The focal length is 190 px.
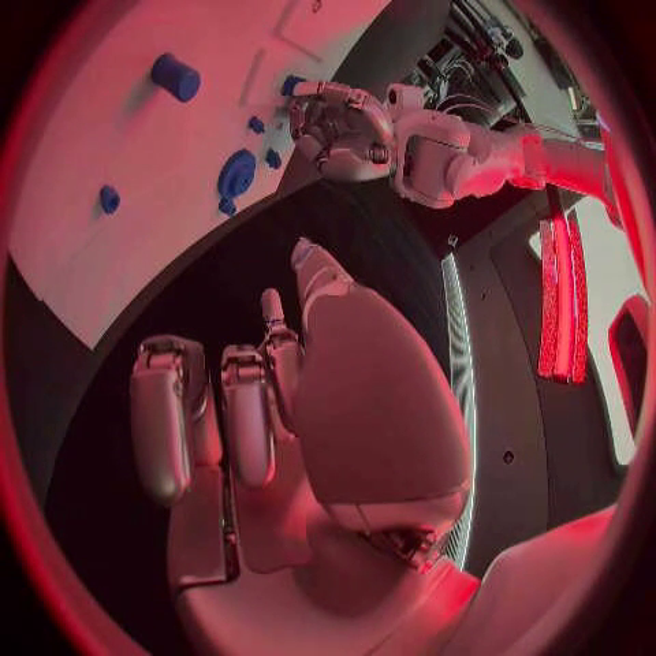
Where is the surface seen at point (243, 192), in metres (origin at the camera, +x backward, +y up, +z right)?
(-0.216, 0.153, -0.111)

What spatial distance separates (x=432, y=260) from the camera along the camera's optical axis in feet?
6.86

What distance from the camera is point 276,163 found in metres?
0.24

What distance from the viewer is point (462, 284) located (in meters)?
1.81

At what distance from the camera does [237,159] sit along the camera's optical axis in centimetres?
17.3

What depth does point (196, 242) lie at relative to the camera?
0.22 m

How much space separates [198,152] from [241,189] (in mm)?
84

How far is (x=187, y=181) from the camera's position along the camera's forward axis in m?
0.14

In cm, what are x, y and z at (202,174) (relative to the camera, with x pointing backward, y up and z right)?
(-15.0, 13.7, -13.4)

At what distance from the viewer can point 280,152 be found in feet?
0.83

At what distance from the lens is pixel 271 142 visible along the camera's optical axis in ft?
0.70

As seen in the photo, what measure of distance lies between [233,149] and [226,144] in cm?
1.7

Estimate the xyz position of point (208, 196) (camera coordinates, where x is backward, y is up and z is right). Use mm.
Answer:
(-184, 135, -147)

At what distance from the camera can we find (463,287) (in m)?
1.77
